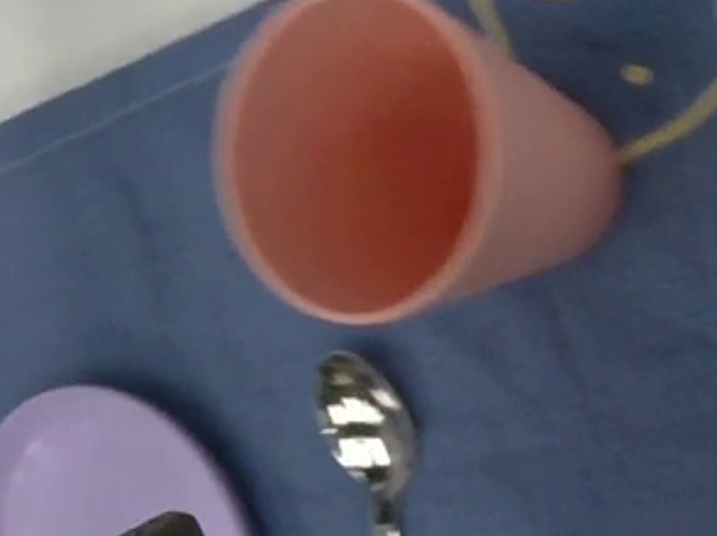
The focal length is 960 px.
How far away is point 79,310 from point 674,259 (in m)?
0.31

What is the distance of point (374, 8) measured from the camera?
0.860ft

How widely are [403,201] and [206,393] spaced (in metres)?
0.17

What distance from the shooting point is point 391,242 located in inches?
12.53

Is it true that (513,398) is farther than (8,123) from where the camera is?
No

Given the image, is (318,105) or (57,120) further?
(57,120)

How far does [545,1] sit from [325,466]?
21.2 centimetres

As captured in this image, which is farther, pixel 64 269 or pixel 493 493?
pixel 64 269

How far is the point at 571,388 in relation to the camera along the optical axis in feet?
1.16

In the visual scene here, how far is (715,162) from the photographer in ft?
1.06

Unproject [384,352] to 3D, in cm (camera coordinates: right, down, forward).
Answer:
(1.1, 3.5, 40.3)

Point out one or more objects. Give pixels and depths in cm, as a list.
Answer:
- cup [386,149]: 32.8 cm

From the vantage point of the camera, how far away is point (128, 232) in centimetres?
48.2

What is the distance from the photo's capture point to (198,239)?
0.46 metres

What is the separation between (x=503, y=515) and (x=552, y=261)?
11.3 cm

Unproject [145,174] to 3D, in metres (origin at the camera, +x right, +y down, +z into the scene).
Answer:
(-0.097, -0.042, 0.473)

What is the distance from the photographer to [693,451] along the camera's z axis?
326mm

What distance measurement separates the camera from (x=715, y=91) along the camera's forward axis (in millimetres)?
323
